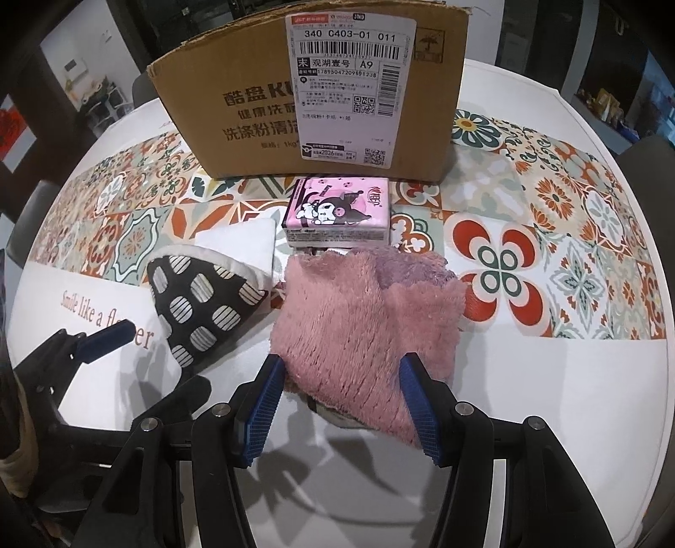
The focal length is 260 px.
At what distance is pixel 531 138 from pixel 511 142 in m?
0.05

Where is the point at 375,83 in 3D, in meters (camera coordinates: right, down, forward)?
(0.021, -0.127, 0.121)

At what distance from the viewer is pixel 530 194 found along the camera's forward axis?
0.620ft

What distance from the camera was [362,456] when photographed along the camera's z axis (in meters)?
0.13

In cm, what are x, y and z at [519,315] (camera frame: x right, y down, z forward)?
(12.5, 1.8, 15.1)

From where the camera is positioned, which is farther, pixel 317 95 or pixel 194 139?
pixel 194 139

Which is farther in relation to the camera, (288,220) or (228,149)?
(228,149)

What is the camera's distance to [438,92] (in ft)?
0.38

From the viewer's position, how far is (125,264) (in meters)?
0.21

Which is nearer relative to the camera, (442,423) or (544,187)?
(442,423)

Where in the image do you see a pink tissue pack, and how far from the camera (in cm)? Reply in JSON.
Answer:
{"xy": [338, 211], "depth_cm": 16.0}

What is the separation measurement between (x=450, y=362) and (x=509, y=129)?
0.31m

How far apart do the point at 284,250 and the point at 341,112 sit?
109 mm

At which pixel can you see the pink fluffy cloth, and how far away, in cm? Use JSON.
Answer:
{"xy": [363, 321], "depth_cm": 11.8}

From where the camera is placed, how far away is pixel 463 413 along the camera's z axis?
0.07m

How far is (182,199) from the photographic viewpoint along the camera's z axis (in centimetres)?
23.2

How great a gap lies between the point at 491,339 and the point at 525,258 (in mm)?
76

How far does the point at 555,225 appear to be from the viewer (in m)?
0.17

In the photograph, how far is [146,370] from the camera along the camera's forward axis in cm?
16.5
